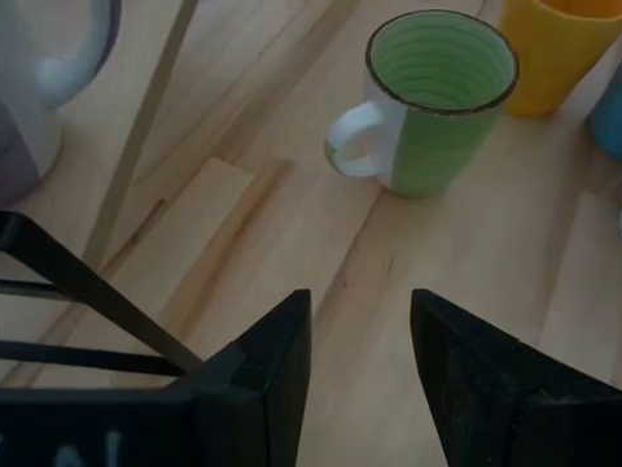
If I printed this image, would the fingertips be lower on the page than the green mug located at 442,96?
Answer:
Yes.
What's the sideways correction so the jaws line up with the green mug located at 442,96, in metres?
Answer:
Roughly 0.068 m right for the green mug located at 442,96.
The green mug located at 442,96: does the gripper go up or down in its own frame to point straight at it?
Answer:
In the gripper's own frame, pointing straight at the green mug located at 442,96 requires the gripper to move up.
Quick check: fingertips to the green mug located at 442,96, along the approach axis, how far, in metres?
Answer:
0.207 m along the approach axis.
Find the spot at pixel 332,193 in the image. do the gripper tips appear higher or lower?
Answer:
In the image, the gripper tips appear lower than the spot at pixel 332,193.
